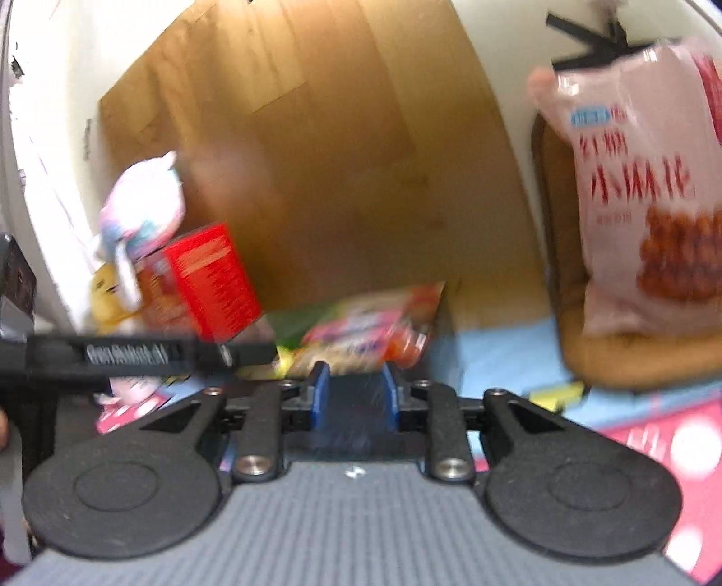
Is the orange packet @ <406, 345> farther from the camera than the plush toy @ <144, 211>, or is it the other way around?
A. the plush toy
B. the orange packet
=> A. the plush toy
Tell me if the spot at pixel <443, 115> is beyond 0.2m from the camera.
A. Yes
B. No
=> A. Yes
